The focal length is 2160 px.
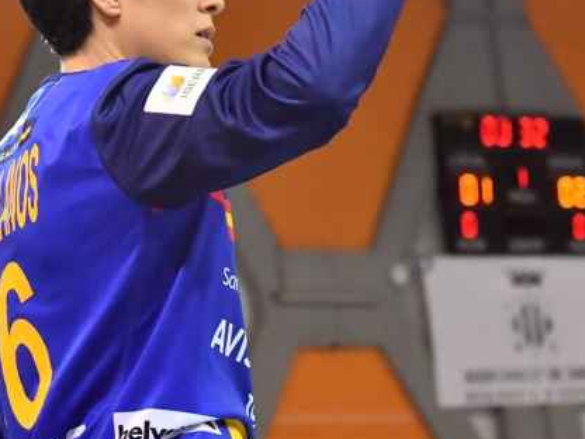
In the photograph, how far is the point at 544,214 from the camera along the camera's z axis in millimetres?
21438

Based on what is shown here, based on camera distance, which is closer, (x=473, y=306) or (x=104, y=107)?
(x=104, y=107)

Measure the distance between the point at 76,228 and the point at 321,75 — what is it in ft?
1.58

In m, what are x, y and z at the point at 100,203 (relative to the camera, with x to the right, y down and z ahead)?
(-0.28, -0.02, 3.19)

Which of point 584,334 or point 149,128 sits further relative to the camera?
point 584,334

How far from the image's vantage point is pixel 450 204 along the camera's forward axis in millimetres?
21350

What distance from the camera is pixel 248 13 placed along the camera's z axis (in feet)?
69.3

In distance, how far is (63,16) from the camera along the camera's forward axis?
3418mm

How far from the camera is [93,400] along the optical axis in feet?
10.5

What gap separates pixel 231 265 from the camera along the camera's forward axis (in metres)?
3.30

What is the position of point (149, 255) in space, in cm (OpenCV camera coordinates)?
(-21, 5, 317)

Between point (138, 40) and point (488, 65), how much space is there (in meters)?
19.4

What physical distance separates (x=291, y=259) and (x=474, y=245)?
71.7 inches

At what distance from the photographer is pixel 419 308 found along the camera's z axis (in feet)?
70.7

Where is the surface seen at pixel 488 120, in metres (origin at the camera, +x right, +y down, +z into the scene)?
(1.94, -0.98, 21.52)

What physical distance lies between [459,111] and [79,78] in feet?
61.4

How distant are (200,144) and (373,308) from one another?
18362 millimetres

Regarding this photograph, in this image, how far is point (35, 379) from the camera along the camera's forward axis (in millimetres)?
3289

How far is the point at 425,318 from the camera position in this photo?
21477 millimetres

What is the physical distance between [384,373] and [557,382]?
184 centimetres
